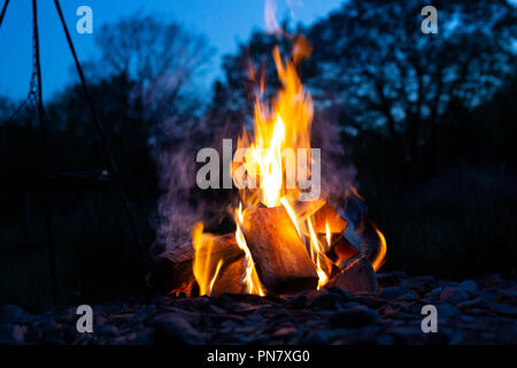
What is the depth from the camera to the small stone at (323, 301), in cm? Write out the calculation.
Edge pixels: (307, 300), (340, 300)
True size parallel to the image plane: about 19.3 cm
Size in pixels = 340 - 307 = 33 px
Focal length: about 390 px
Distance from the camera = focal length * true size / size in pixels = 390 * 19.3 / 33 = 228.1 cm
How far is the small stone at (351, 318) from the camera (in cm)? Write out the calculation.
Edge pixels: (329, 322), (377, 313)
True size parallel to the image plane: about 24.4 cm
Size in pixels = sqrt((377 - 329)^2 + (322 - 313)^2) = 49 px
Distance from the camera = focal length * true size / size in pixels = 390 * 24.4 / 49 = 194.2 cm
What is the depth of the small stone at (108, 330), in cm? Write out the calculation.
Edge pixels: (97, 329), (118, 330)
True size parallel to the image plane: about 12.0 cm
Size in pixels = sqrt((118 - 97)^2 + (330 - 329)^2) = 21 px
Distance from the camera = focal length * true size / size in pixels = 390 * 12.0 / 21 = 222.9 cm
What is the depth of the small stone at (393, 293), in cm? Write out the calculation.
Edge pixels: (380, 293), (407, 292)
True size parallel to the image plane: about 17.3 cm
Size in pixels = sqrt((407 - 380)^2 + (293 - 292)^2) = 27 px
Distance from the camera = focal length * true size / size in pixels = 390 * 17.3 / 27 = 249.9 cm
